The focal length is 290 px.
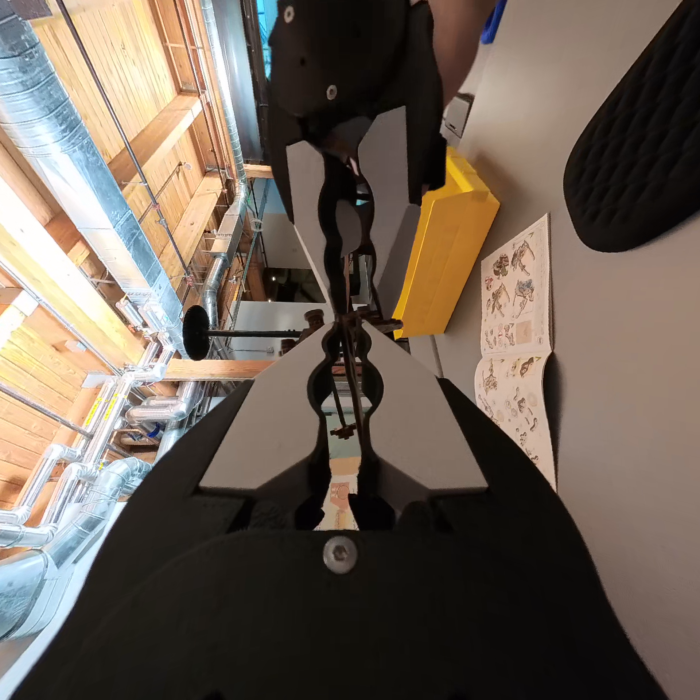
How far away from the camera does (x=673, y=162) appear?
0.628 feet

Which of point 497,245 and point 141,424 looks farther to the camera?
point 141,424

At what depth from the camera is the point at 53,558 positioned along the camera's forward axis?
79.35 inches

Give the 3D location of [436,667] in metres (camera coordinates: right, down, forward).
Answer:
(0.011, 0.042, 0.039)

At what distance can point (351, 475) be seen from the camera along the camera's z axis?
517 mm

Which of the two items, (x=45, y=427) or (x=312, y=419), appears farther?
(x=45, y=427)

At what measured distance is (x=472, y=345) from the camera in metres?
0.488

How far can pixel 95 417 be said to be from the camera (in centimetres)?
264.5

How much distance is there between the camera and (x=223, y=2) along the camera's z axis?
168.23 inches

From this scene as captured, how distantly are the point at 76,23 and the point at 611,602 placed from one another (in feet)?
16.819

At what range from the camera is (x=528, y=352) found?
0.348m

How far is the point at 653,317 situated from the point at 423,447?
0.257m

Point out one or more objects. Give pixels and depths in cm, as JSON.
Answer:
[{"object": "yellow box", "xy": [447, 257], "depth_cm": 47.1}, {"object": "grey table", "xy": [625, 378], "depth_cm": 23.7}]

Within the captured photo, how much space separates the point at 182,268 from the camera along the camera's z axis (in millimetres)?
4227

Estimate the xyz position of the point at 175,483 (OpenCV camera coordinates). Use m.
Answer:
(-0.039, 0.030, 0.065)

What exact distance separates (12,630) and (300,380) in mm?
3127

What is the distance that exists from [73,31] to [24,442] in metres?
3.188

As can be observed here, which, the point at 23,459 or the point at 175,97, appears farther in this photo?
the point at 175,97
